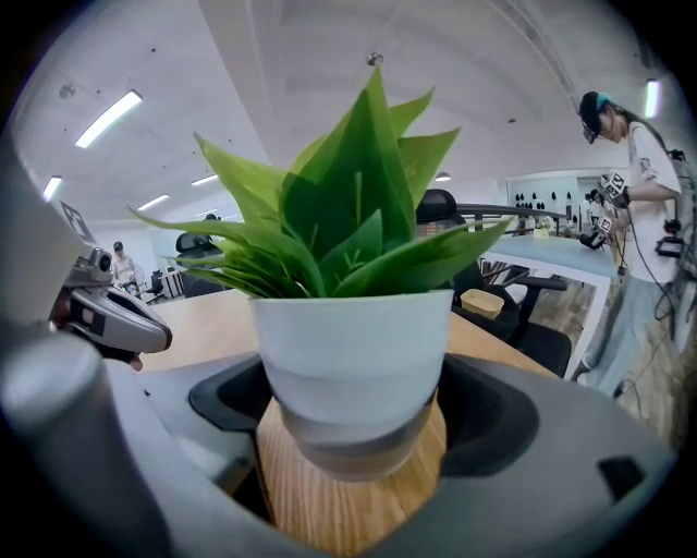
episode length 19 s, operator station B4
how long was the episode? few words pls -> 19 s
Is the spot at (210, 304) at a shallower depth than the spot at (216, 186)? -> Yes.
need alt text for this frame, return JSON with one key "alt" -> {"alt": "Fisheye view of a leafy green plant in a white pot between gripper jaws, with people and desks in a bright room behind"}
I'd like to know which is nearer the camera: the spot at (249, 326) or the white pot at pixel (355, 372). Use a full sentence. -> Of the spot at (249, 326) and the white pot at pixel (355, 372), the camera is closer to the white pot at pixel (355, 372).
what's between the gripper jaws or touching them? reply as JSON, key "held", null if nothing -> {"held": "white pot with a green plant"}
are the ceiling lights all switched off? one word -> No
